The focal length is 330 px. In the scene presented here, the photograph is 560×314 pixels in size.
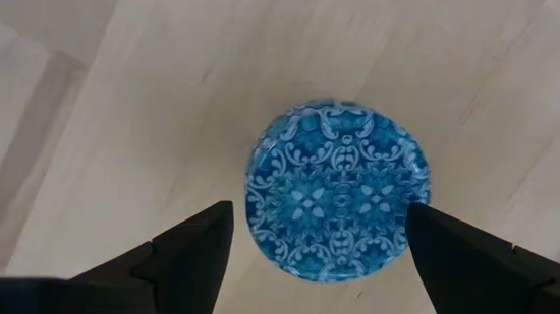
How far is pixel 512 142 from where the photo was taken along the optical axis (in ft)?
0.48

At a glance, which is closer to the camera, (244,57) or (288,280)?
(244,57)

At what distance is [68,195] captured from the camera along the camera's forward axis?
135mm

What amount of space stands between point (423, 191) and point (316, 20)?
0.240ft

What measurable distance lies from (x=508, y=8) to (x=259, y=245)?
0.13 m

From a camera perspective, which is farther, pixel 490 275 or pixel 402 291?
pixel 402 291

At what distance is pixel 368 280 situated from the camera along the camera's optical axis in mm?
161

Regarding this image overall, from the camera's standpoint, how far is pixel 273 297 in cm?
15.8

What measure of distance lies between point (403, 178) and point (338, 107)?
0.104 feet

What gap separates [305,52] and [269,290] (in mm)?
109

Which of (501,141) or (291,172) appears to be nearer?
(291,172)

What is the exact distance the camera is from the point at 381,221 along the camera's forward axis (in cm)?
10.9

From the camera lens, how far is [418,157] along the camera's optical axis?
10.5cm

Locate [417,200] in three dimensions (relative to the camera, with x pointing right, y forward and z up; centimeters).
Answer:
(4.6, 10.8, -1.5)

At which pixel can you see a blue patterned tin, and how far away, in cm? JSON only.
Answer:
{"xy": [337, 190], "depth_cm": 10.6}

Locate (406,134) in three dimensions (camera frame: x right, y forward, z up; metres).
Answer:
(0.040, 0.104, 0.007)

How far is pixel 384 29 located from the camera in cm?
12.7

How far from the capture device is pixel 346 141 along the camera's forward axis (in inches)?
4.01
